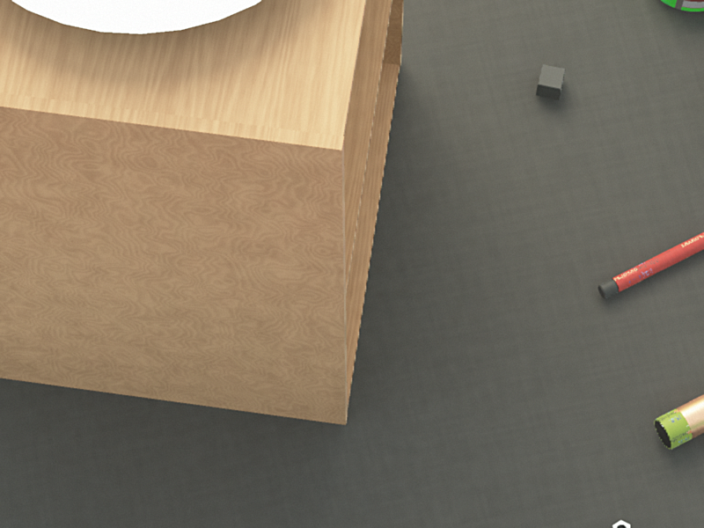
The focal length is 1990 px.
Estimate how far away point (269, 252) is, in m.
1.257
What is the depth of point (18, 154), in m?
1.176
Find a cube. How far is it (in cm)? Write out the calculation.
Position in the image: (550, 82)
Edge pixels: (547, 96), (553, 67)
Size in the image = √((553 - 547)² + (96 - 67)²) = 30 px
Real size ≈ 2.5 cm
Depth = focal length · real size / size in the image = 1990 · 2.5 / 30 = 165.8 cm
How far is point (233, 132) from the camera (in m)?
1.113
